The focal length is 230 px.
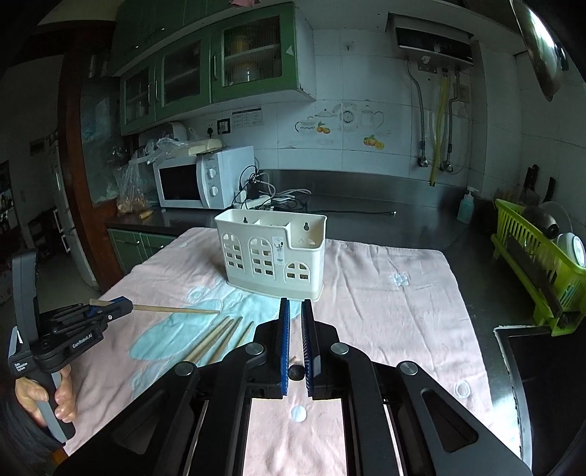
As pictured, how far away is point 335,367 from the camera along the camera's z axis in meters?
0.07

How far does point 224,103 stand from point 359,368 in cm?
103.2

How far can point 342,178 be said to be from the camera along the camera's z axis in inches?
40.90

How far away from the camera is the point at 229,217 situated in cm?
42.8

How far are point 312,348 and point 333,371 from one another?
0.040 feet

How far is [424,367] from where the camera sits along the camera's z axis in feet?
0.82

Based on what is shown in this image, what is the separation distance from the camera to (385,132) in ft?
2.90

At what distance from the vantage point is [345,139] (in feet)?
3.14

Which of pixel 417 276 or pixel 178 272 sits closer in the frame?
pixel 417 276

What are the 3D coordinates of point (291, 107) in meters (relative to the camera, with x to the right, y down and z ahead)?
(-0.002, -0.694, 0.948)

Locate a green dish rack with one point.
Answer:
(538, 264)

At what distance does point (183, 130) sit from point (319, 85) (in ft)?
2.57

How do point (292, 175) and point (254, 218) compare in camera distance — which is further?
point (292, 175)

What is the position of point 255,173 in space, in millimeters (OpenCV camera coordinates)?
(-185, -377, 1077)

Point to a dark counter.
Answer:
(542, 370)

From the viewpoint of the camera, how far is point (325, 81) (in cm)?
83.8

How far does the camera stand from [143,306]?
1.236 feet

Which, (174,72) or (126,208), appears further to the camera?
(126,208)

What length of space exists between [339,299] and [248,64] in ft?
3.22
